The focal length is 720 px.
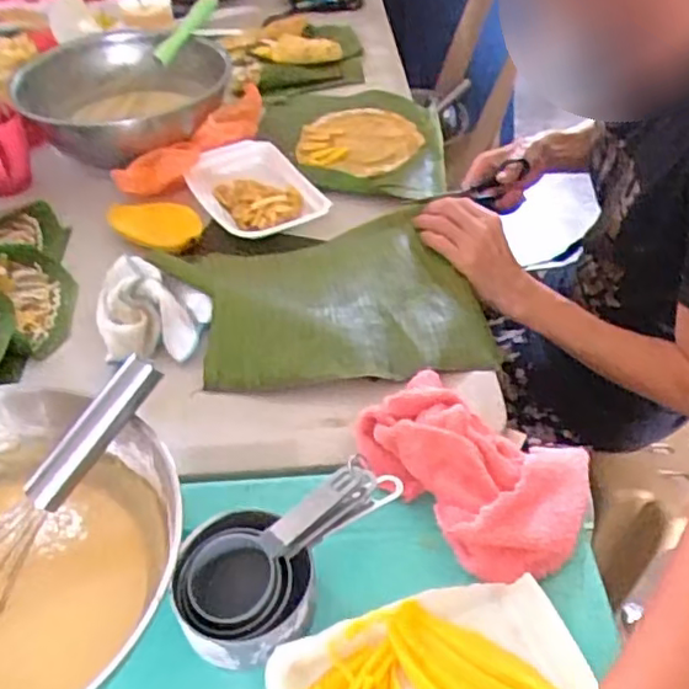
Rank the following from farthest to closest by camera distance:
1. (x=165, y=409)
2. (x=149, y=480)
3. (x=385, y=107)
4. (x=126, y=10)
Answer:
(x=126, y=10)
(x=385, y=107)
(x=165, y=409)
(x=149, y=480)

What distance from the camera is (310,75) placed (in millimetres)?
1087

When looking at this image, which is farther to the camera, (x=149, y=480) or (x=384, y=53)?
(x=384, y=53)

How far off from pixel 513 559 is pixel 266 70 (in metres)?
0.86

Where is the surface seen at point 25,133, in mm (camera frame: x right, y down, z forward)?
(-374, -247, 846)

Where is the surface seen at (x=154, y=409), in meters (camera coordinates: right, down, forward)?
(-0.158, 0.054, 0.601)

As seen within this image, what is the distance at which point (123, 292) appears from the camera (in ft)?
2.13

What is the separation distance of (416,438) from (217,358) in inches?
7.72

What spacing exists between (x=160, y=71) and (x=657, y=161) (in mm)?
654

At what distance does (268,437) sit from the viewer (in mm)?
583

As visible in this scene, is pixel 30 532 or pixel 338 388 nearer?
pixel 30 532

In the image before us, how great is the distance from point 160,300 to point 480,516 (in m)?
0.34

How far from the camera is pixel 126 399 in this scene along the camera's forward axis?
468 millimetres

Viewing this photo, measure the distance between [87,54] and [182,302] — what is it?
53.9cm

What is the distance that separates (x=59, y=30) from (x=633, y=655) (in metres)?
1.08

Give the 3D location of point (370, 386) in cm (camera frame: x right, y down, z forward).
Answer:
(2.2, 3.5, 60.4)

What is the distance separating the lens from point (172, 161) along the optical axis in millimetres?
857

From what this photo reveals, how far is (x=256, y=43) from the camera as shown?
115.8 cm

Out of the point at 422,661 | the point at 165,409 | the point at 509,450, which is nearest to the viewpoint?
the point at 422,661

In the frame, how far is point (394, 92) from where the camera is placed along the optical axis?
106.1 centimetres

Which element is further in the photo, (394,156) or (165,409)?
(394,156)

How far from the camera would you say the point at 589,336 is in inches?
28.63

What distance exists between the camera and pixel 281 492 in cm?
55.1
